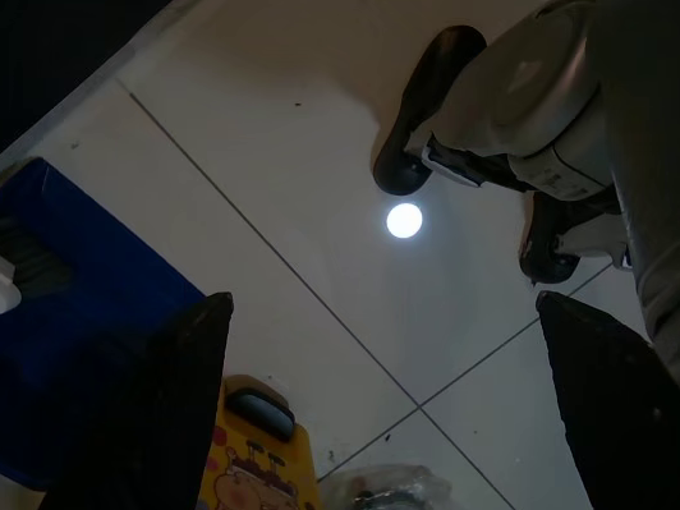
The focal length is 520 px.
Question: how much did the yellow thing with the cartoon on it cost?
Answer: can't tell its price from a photo.

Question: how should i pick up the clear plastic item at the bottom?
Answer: gently, so nothing inside spills or gets crushed

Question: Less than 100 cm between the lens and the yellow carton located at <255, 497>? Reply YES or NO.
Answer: YES

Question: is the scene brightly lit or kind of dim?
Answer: pretty dim, with dark edges

